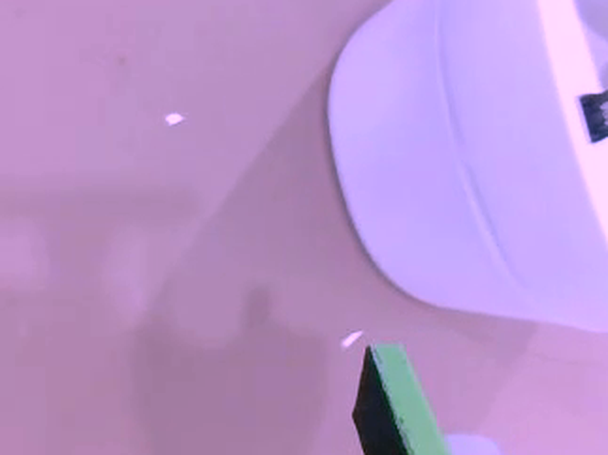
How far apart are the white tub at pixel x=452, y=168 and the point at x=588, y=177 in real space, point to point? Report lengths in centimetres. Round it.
About 5 cm.
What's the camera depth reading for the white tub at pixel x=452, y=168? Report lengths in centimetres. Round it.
I'd estimate 19 cm.
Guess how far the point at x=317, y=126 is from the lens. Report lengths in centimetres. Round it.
About 27 cm.
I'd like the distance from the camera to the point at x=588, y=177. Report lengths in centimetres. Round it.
Its depth is about 15 cm.
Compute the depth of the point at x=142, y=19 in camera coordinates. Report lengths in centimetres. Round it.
24 cm.
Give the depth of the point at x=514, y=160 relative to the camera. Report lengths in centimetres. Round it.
Roughly 17 cm from the viewpoint.
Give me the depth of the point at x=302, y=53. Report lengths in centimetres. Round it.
Around 26 cm.
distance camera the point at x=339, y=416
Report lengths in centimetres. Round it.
The camera is 26 cm from the point at x=339, y=416.
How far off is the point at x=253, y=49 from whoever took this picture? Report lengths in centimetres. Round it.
Approximately 26 cm.
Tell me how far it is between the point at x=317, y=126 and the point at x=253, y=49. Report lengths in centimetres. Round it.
Straight line: 4 cm.
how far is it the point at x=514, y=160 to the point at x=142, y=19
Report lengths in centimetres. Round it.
Roughly 15 cm in a straight line.
